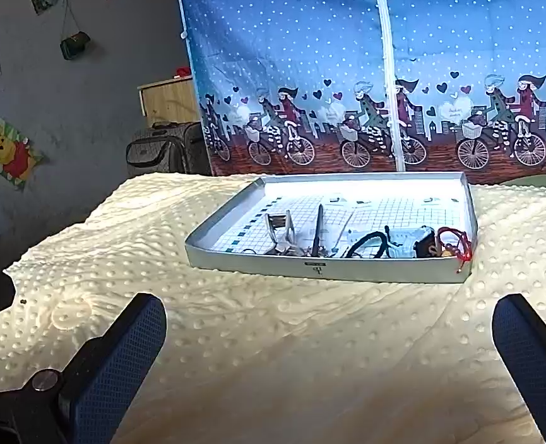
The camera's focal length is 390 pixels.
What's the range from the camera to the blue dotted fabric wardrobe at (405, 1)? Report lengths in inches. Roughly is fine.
about 36 in
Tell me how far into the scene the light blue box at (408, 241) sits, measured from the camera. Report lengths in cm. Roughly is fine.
about 40 cm
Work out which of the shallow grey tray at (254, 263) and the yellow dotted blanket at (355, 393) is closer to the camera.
the yellow dotted blanket
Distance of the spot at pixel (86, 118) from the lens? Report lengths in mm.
about 2252 mm
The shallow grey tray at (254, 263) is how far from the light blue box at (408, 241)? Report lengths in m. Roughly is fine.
about 0.18 m
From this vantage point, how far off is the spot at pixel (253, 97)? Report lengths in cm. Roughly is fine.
about 130 cm
